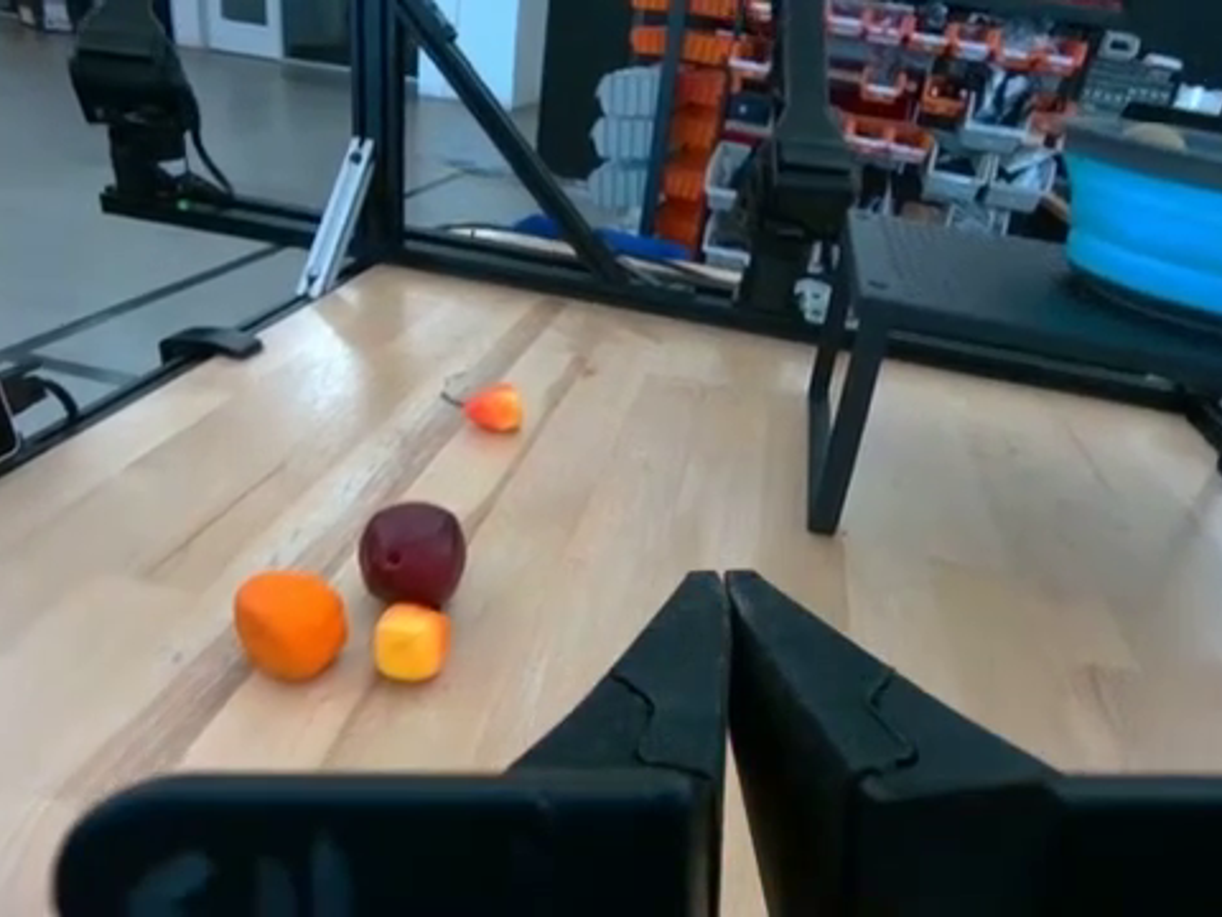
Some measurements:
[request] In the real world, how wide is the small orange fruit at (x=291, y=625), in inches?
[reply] Looks like 1.6 in.
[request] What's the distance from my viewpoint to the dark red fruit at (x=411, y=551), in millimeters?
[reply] I'd estimate 337 mm.
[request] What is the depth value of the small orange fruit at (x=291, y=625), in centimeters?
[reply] It's 30.2 cm away.
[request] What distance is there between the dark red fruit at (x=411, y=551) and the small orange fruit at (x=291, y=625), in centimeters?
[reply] Around 5.5 cm.
